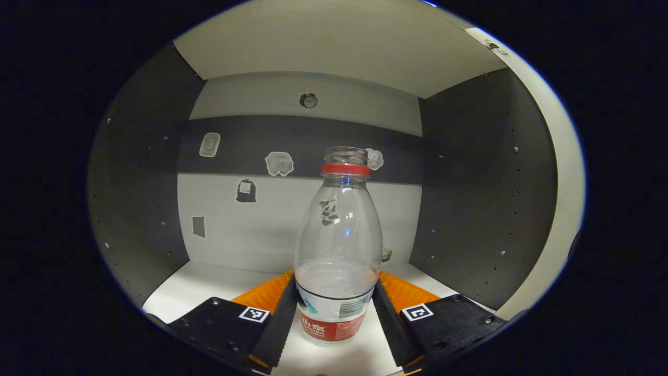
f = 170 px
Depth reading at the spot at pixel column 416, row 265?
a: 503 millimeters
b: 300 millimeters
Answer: b
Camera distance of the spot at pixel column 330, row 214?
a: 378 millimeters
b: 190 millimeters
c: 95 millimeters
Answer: c
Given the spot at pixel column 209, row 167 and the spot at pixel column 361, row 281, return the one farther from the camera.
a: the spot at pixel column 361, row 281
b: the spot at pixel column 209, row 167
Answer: b
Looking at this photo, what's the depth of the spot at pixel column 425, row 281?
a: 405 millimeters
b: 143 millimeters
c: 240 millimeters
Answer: c
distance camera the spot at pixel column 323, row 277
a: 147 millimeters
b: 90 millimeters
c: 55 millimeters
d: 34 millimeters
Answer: b
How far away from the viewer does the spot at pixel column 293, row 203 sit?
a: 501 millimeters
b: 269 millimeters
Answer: b
